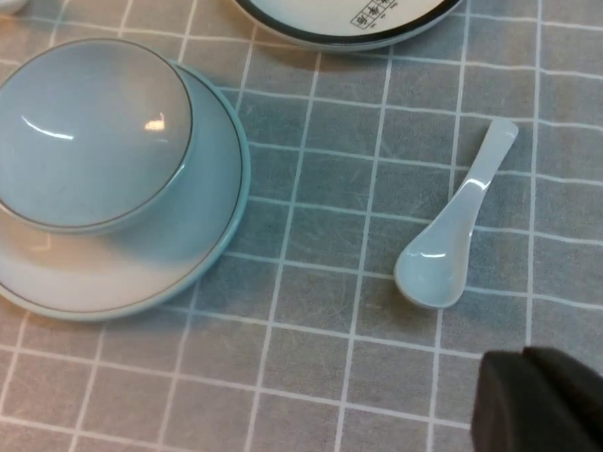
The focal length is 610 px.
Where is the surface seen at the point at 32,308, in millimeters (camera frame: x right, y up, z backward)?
(-156, -48, -356)

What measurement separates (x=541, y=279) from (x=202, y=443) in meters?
0.216

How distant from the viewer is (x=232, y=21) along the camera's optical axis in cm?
44.1

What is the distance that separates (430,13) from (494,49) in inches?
2.03

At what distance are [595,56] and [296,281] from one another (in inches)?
9.90

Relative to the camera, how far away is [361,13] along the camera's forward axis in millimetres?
431

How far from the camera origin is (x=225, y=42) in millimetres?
435

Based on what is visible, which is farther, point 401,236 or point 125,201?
point 401,236

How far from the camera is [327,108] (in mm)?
412

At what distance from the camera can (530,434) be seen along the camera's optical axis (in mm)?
86

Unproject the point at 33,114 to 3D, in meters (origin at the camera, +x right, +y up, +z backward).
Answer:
(-0.161, 0.067, -0.371)

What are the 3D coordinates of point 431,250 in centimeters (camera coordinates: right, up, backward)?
(7.5, -1.4, -35.4)

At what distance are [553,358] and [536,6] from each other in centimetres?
39.1

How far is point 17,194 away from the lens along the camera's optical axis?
0.349m

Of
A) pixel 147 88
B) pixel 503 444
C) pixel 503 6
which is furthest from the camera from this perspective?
pixel 503 6

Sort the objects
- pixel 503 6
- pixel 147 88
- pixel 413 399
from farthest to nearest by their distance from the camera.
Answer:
pixel 503 6
pixel 147 88
pixel 413 399

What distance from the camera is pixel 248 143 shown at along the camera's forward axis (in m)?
0.405

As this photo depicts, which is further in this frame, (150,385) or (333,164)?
(333,164)

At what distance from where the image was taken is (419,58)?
422 millimetres

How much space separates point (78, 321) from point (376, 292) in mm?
179

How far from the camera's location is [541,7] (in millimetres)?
432

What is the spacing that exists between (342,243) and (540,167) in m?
0.134
